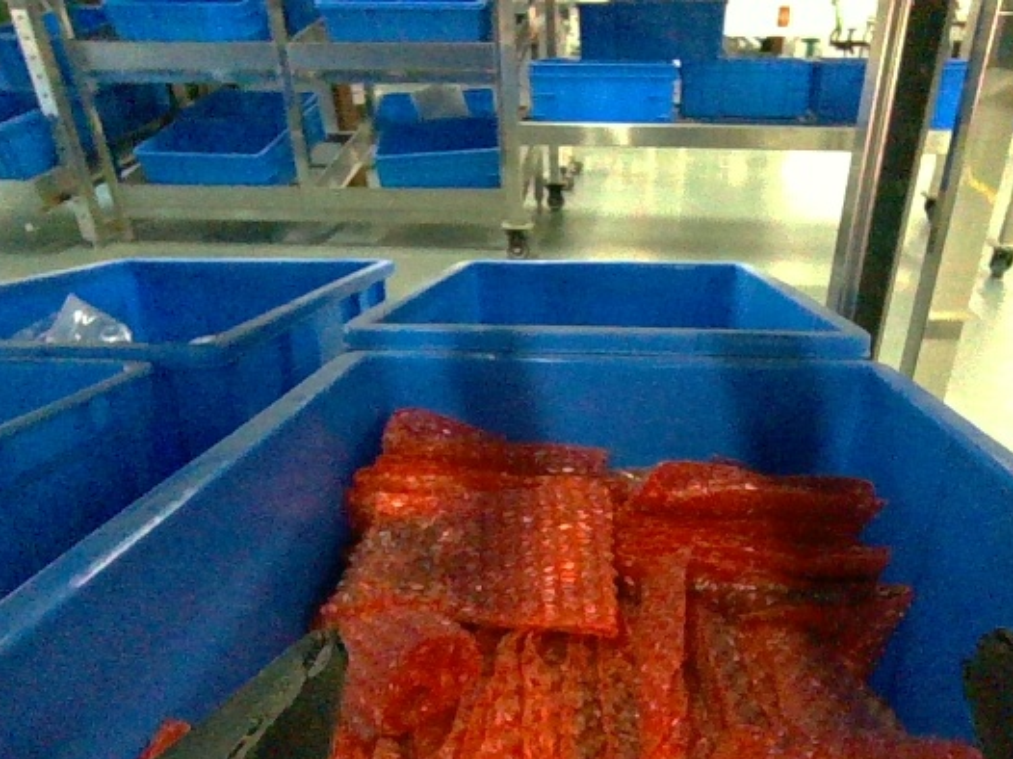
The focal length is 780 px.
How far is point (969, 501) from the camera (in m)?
0.34
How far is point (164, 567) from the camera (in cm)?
27.0
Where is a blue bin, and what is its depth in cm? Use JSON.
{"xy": [492, 307], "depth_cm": 93.4}
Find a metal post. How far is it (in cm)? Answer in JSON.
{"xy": [909, 43], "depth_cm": 63.2}
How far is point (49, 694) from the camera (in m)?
0.21
